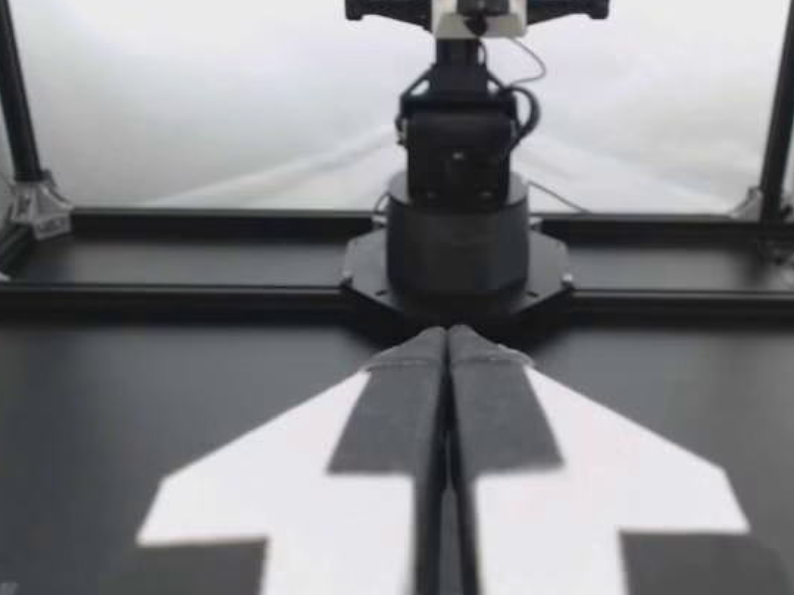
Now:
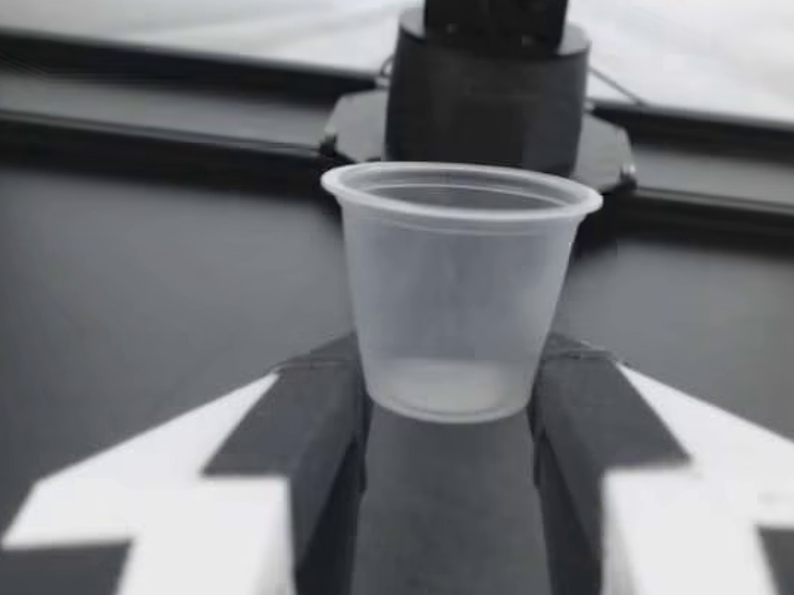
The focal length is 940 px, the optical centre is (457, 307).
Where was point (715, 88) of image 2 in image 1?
[639, 186]
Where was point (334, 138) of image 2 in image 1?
[350, 279]
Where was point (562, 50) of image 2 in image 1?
[509, 200]
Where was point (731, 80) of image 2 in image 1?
[651, 177]
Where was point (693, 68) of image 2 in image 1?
[620, 170]
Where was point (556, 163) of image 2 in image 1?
[513, 280]
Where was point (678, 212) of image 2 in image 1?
[608, 305]
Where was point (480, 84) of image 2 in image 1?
[452, 233]
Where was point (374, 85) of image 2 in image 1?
[372, 224]
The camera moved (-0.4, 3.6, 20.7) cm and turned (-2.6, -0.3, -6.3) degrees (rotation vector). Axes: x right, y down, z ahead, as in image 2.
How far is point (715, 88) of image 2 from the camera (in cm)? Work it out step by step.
Match in image 1: (639, 186)
Lens distortion: small
Without the rotation = (639, 186) rotated by (2.6, 0.3, 6.3) degrees = (660, 163)
Disparity in y = 163 - 88 = 75 px
Pixels from centre = 163 - 307 = -144 px
Depth = (focal length * move down - pixels from centre * move ahead) / disparity = (940 * 3.6 - (-144) * 20.7) / 75 = (3384 - (-2980.8)) / 75 = 6364.8 / 75 = 84.9 cm
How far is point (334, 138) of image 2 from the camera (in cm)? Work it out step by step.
Match in image 1: (350, 279)
Lens distortion: small
Without the rotation = (350, 279) rotated by (2.6, 0.3, 6.3) degrees = (361, 225)
Disparity in y = 225 - 138 = 87 px
Pixels from centre = 225 - 307 = -82 px
Depth = (focal length * move down - pixels from centre * move ahead) / disparity = (940 * 3.6 - (-82) * 20.7) / 87 = (3384 - (-1697.4)) / 87 = 5081.4 / 87 = 58.4 cm
